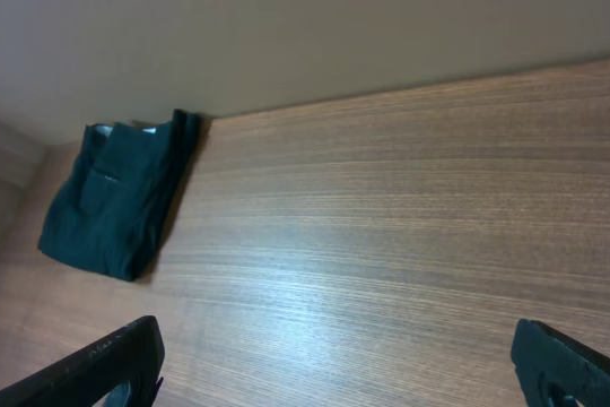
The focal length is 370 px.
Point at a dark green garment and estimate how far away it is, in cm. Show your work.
Location: (112, 202)
Edge pixels: (88, 271), (139, 129)
Apparent span = √((139 − 88)² + (271 − 129)²) = 151 px
Physical span ≈ 24.0 cm
Depth = focal length × physical span ÷ apparent span = 370 × 24.0 ÷ 151 = 58.8 cm
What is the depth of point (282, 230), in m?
0.43
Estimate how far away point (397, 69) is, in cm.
41.4
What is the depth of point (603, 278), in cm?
27.9
